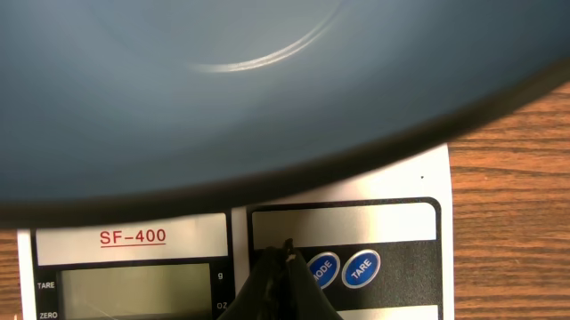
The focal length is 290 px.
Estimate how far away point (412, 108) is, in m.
0.103
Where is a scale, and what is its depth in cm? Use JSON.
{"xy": [161, 269], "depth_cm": 9.9}
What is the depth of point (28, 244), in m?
0.097
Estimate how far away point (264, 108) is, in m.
0.100
